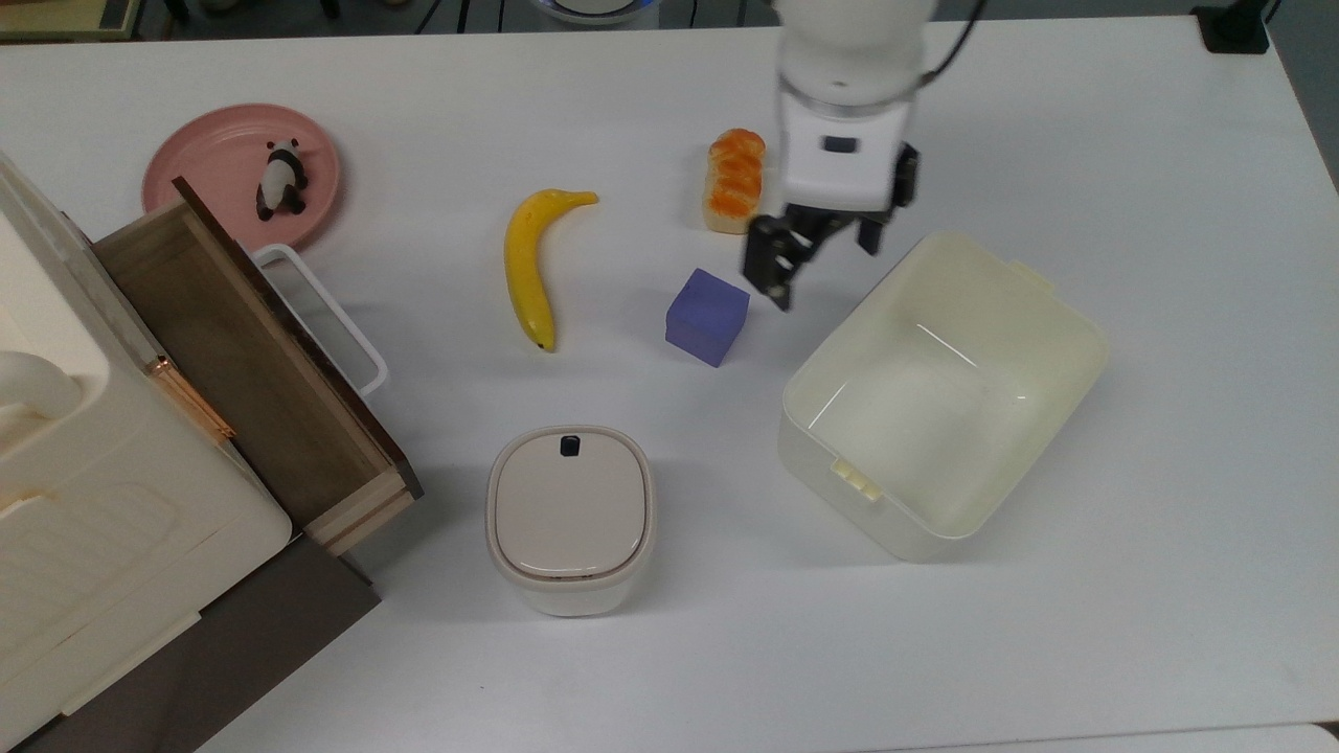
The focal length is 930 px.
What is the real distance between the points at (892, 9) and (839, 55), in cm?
4.0
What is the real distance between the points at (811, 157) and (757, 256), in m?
0.125
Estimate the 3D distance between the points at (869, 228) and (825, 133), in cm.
20.1
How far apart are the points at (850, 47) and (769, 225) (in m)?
0.161
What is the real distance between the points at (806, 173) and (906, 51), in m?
0.087
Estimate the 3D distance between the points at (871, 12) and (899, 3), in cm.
1.5
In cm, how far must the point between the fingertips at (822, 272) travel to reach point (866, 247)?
4.3
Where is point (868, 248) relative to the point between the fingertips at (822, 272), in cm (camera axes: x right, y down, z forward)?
3.9, -2.0, 0.6
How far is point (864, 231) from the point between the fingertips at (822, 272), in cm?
4.6
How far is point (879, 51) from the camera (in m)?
0.519
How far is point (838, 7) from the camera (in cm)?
49.3
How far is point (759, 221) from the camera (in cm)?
65.4
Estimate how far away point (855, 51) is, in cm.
51.7
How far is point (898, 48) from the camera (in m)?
0.523
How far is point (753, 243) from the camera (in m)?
0.669
